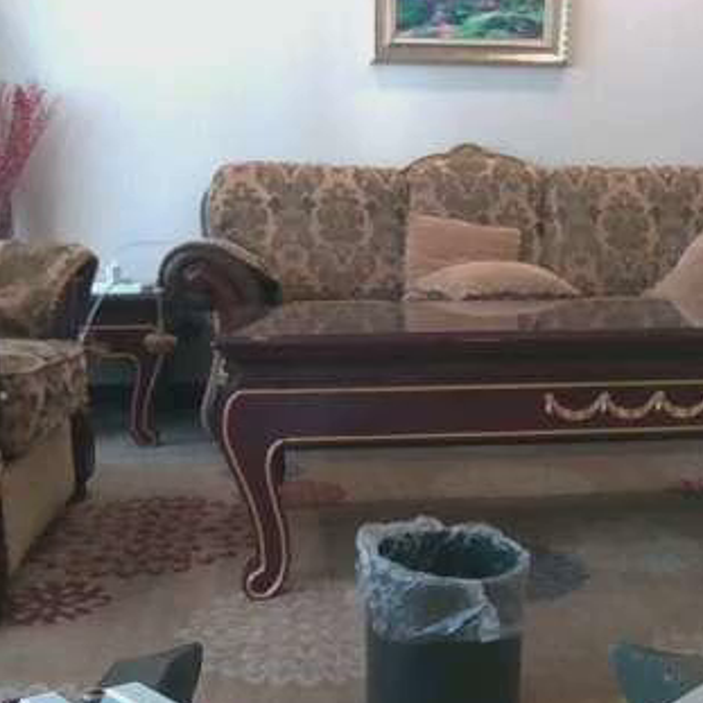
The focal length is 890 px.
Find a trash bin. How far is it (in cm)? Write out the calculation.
Pixel: (441, 586)
Opposite edges: (367, 627), (518, 627)
Size in the image = 518 - 367 = 151 px
Physical size ~ 19.9 cm
Distance from the camera = focal length * physical size / size in the image = 890 * 19.9 / 151 = 117.3 cm
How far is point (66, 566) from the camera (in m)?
1.922
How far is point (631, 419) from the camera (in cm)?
170.7
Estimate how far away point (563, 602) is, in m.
1.717
